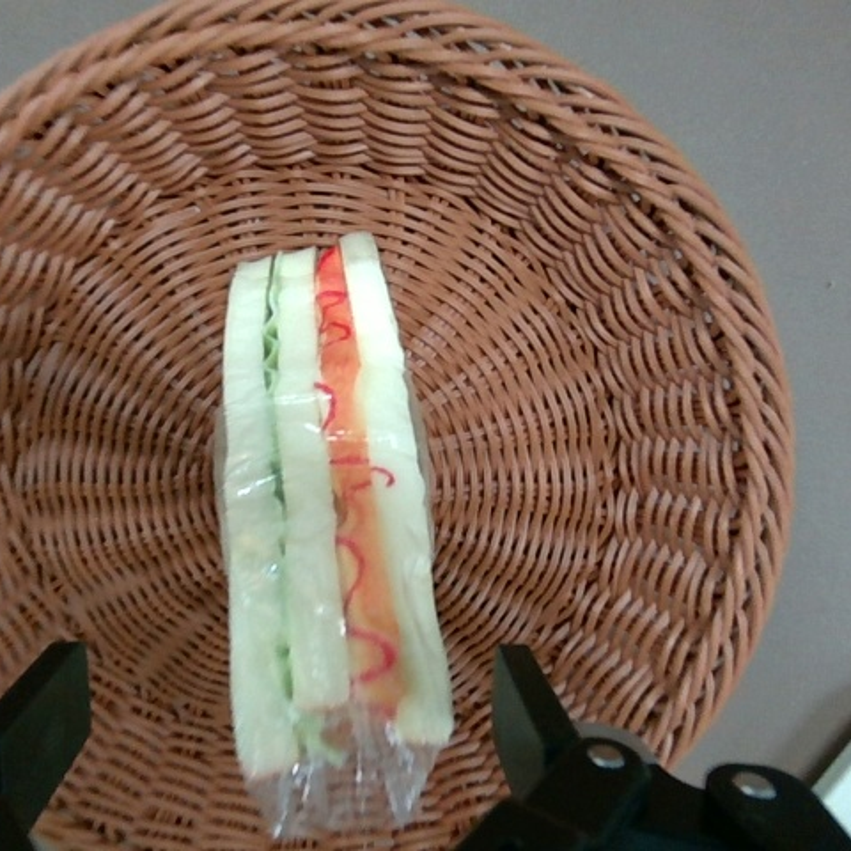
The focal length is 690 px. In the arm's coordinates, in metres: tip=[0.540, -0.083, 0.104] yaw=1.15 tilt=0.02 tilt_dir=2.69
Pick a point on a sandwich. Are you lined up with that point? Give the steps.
Sandwich: pixel (327, 532)
Spot straight below the gripper: (296, 655)
Gap right in the picture ~ 0.008 m
Gap up in the picture ~ 0.030 m
Picture right, in the arm's axes = (cos(yaw), sin(yaw)) = (cos(1.15), sin(1.15)) = (0.408, 0.913)
Picture up, in the arm's axes = (-sin(yaw), cos(yaw)) = (-0.913, 0.408)
Move = gap right * picture right + gap up * picture up = 0.008 * (0.408, 0.913) + 0.030 * (-0.913, 0.408) = (-0.024, 0.020) m
New position = tip + move = (0.540, -0.083) + (-0.024, 0.020) = (0.516, -0.063) m
Distance to move = sqrt((-0.024)**2 + 0.020**2) = 0.031 m
Lined up (within 0.02 m)? 0.031 >= 0.02, so no
